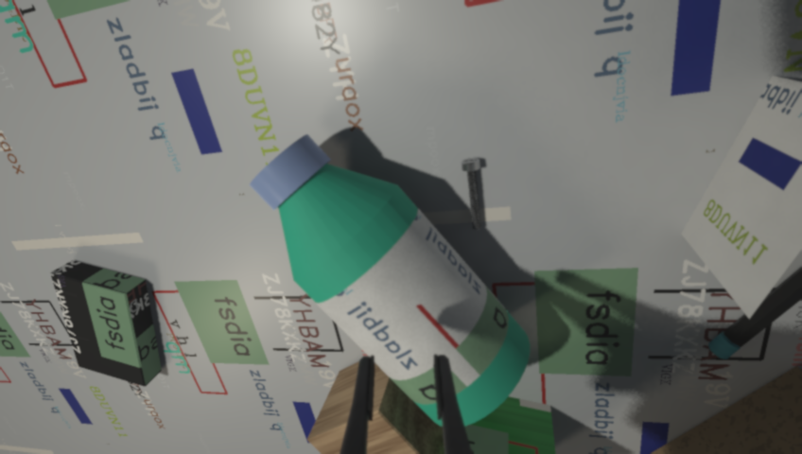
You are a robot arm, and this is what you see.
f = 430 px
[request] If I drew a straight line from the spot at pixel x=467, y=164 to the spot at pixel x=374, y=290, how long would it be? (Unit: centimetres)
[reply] 6
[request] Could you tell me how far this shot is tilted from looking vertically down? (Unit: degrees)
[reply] 29
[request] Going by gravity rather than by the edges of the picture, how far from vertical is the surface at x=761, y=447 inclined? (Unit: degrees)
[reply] 0
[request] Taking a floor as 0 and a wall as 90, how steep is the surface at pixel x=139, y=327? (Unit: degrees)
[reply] 90
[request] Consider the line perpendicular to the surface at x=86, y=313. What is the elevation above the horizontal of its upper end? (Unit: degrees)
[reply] 90
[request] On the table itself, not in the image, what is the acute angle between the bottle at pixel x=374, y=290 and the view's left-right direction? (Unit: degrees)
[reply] 48
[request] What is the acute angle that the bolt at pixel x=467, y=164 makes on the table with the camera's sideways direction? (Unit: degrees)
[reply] 80
